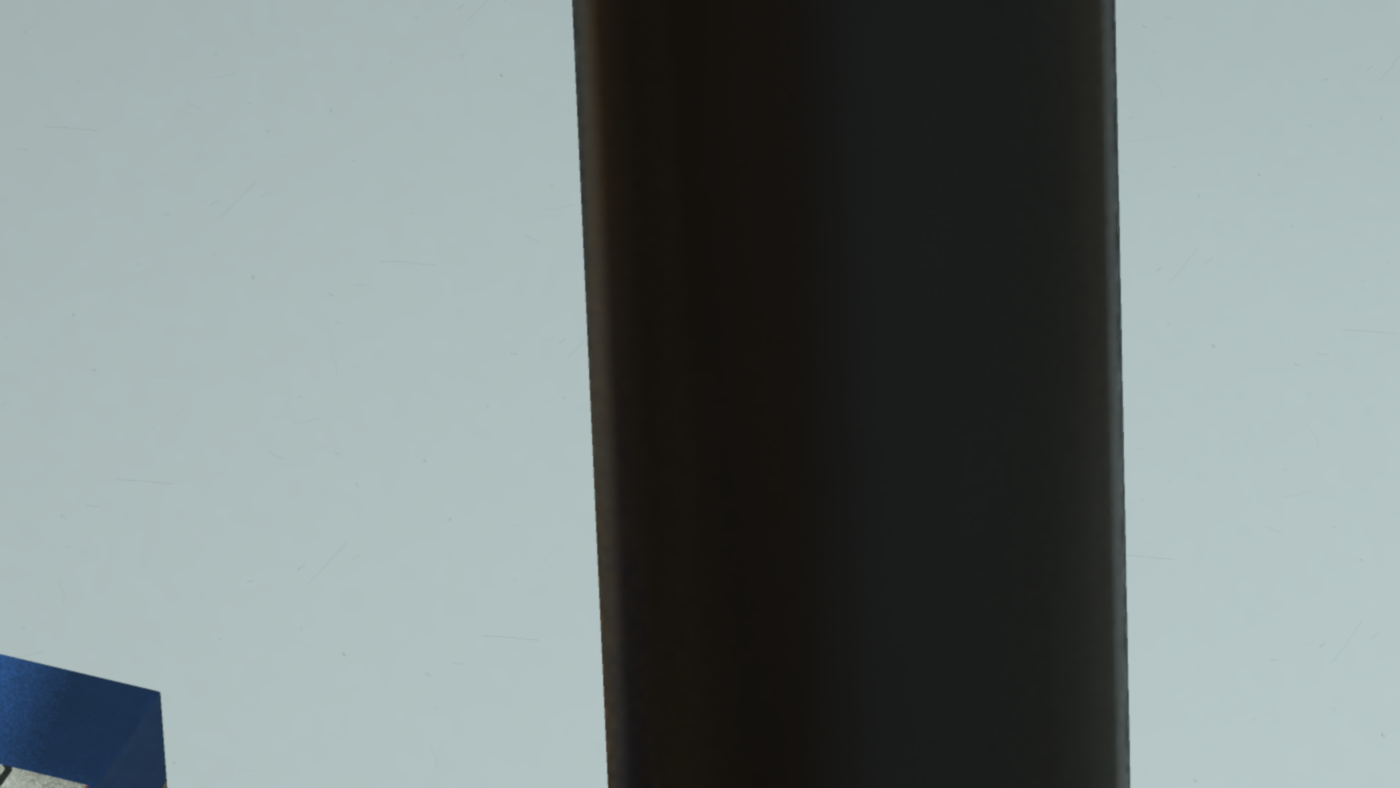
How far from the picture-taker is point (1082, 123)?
847 mm

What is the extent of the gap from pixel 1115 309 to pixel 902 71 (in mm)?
59

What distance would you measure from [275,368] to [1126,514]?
13.51 inches

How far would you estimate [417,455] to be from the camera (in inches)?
99.04

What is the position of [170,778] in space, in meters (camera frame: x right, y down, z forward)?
(-0.192, 0.139, 2.363)

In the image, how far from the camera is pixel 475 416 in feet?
8.318

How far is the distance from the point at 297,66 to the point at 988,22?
191.2 cm

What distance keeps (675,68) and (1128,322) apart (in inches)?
69.13

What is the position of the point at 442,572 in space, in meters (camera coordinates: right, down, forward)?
(-0.097, 0.067, 2.458)

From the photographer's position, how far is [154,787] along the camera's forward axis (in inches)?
41.11

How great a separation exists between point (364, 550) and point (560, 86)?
12.55 inches

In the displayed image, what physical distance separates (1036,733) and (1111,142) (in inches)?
3.10

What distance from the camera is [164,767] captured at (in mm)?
1047

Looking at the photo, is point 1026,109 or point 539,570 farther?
point 539,570

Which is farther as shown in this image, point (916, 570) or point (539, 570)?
point (539, 570)

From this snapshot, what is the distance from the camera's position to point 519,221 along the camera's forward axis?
2.640 meters

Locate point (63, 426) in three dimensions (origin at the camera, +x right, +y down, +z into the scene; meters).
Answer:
(-0.247, 0.013, 2.532)

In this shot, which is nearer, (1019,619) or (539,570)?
(1019,619)

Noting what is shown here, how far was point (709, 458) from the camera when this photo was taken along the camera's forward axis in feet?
2.786

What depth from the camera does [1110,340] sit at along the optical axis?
2.838 feet

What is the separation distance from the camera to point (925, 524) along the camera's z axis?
84.6 cm
